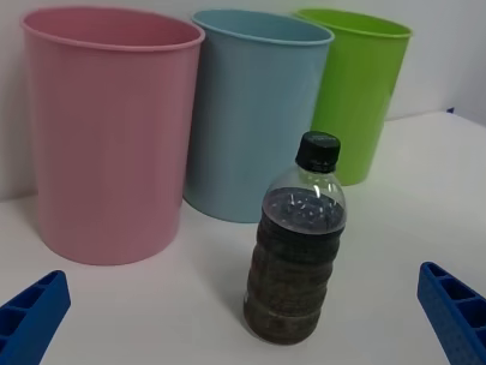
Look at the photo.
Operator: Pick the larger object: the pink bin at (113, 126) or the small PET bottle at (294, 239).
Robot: pink bin
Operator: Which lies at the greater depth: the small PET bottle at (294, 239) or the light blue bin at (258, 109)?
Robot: light blue bin
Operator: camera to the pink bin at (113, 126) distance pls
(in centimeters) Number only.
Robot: 39.3
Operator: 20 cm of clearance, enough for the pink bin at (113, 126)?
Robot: Yep
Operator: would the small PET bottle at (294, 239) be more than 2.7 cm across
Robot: Yep
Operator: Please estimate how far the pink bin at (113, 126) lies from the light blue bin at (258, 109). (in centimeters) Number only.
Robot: 15.9
